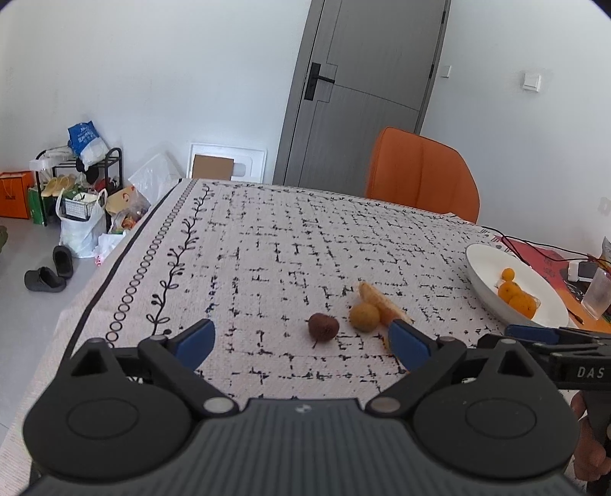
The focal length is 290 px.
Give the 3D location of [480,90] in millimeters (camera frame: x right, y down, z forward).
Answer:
(926, -855, 1085)

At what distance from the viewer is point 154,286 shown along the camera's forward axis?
232 millimetres

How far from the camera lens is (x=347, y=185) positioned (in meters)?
1.805

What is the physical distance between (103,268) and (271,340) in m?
0.187

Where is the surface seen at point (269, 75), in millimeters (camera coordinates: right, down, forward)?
(-192, -1019, 1376)

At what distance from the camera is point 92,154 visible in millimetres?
1229

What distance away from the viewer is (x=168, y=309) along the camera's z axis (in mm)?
218

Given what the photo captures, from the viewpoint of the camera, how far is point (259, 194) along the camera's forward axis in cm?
46.9

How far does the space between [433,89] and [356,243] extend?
5.643 ft

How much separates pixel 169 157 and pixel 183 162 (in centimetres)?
9.5

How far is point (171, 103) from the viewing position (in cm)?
136.1

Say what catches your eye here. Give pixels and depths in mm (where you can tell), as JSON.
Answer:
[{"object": "brown fruit", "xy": [365, 317], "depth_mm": 241}, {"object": "dark lychee", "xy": [323, 327], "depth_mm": 222}, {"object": "plate", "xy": [485, 263], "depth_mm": 389}, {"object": "glass", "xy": [596, 294]}]

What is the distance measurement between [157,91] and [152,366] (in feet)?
5.810

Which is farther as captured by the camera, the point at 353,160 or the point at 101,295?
the point at 353,160

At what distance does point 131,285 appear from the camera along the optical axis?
225mm

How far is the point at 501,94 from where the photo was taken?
951mm

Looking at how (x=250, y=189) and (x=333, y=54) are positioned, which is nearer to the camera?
(x=250, y=189)

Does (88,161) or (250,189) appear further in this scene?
(88,161)
